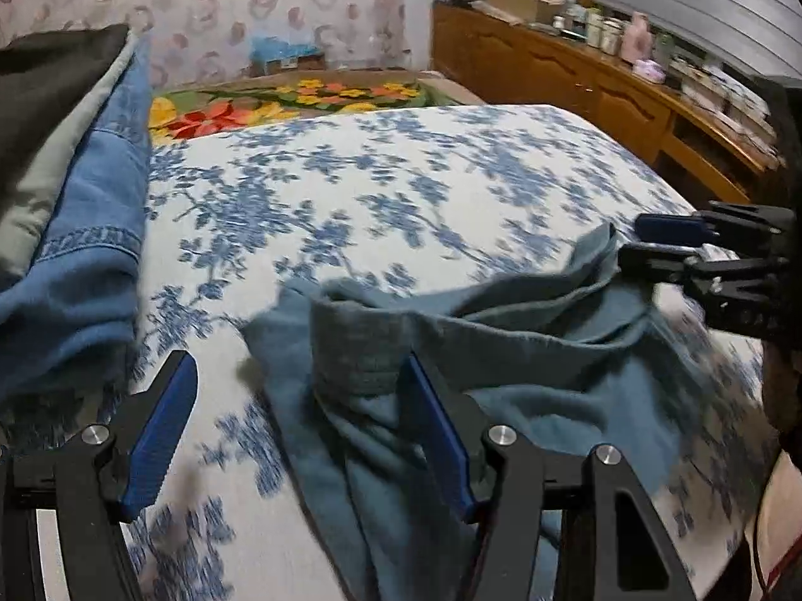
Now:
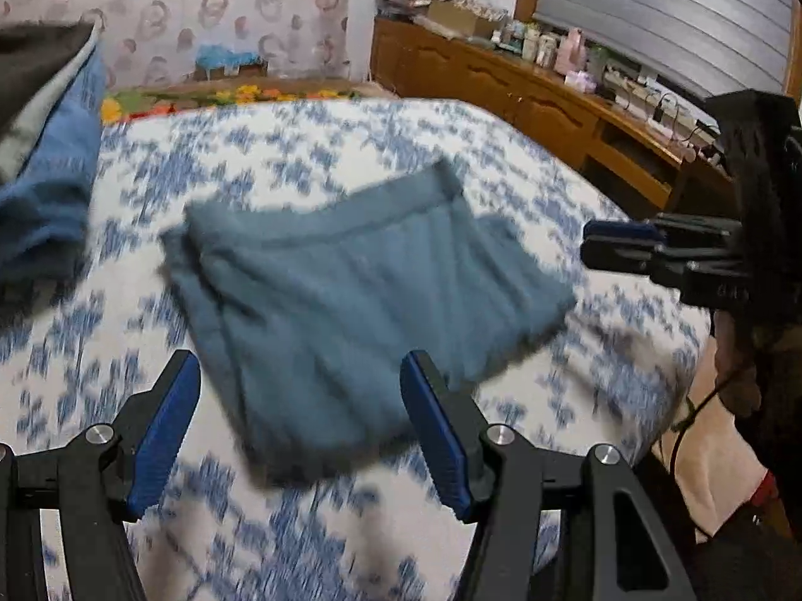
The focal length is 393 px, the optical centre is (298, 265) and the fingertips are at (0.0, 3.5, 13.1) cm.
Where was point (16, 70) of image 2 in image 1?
[32, 95]
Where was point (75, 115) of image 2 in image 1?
[110, 151]
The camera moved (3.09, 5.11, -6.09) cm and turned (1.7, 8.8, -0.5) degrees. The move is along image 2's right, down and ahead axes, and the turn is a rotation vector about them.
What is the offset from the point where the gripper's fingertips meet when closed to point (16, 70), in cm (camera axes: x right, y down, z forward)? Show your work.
Match in image 1: (32, 95)
Lens distortion: too large to triangulate
Estimated depth ~ 17.8 cm
Right of the camera ~ -18.0 cm
Down from the camera ~ -12.4 cm
Offset = (right, down, depth) - fingertips = (-18.0, -12.4, 17.8) - (0.0, 3.5, 13.1) = (-18.0, -15.9, 4.7) cm
Between the fingers? no
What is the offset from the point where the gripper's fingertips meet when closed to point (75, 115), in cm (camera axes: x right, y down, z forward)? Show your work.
Match in image 1: (110, 151)
Lens distortion: too large to triangulate
Estimated depth ~ 23.0 cm
Right of the camera ~ -15.8 cm
Down from the camera ~ -10.6 cm
Offset = (right, down, depth) - fingertips = (-15.8, -10.6, 23.0) - (0.0, 3.5, 13.1) = (-15.8, -14.1, 9.9) cm
Between the fingers? no
